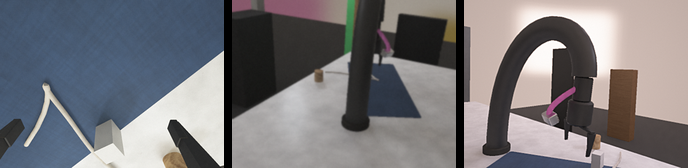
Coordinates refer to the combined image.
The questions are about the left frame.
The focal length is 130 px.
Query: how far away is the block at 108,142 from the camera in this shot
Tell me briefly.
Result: 159 millimeters or so.
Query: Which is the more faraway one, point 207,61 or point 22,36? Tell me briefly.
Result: Farther: point 207,61
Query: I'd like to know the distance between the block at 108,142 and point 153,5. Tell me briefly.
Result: Approximately 166 millimeters.
